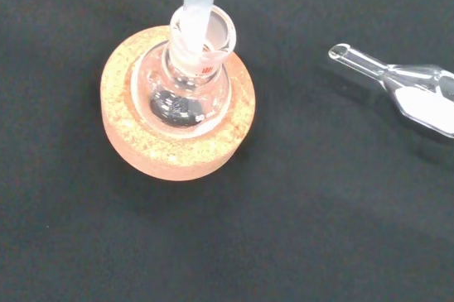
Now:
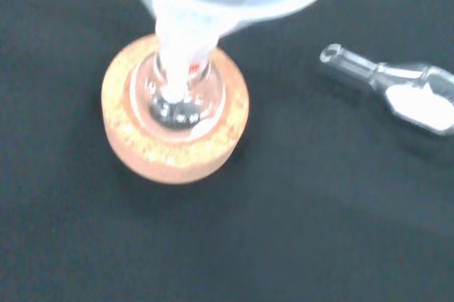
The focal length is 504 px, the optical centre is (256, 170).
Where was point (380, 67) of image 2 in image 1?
[391, 68]
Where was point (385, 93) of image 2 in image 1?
[395, 93]
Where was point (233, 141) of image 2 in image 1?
[238, 139]
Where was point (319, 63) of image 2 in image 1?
[327, 60]
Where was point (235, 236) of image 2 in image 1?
[236, 237]
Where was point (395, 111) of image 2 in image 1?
[405, 112]
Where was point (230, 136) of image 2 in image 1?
[235, 135]
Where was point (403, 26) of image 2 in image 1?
[414, 24]
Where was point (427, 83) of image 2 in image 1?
[437, 87]
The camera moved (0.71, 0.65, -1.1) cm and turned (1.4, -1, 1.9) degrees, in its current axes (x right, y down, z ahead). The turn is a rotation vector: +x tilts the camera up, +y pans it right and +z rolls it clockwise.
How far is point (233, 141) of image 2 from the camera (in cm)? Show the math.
In image 1: (238, 139)
Lens distortion: small
With the camera's turn undone = (238, 139) rotated by (-1.4, 1, -1.9) degrees = (246, 152)
Disparity in x = 246 - 233 = 13 px
Pixels from centre = 246 - 256 = -10 px
Depth = (focal length · move right - pixels from centre · move ahead) / disparity = (504 · 0.71 - (-10) · (-1.1)) / 13 = (357.84 - 11) / 13 = 346.84 / 13 = 26.7 cm
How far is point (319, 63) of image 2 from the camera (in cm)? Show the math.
In image 1: (327, 60)
Lens distortion: small
With the camera's turn undone = (327, 60) rotated by (-1.4, 1, -1.9) degrees = (332, 70)
Disparity in x = 332 - 319 = 13 px
Pixels from centre = 332 - 256 = 76 px
Depth = (focal length · move right - pixels from centre · move ahead) / disparity = (504 · 0.71 - 76 · (-1.1)) / 13 = (357.84 - (-83.6)) / 13 = 441.44 / 13 = 34.0 cm
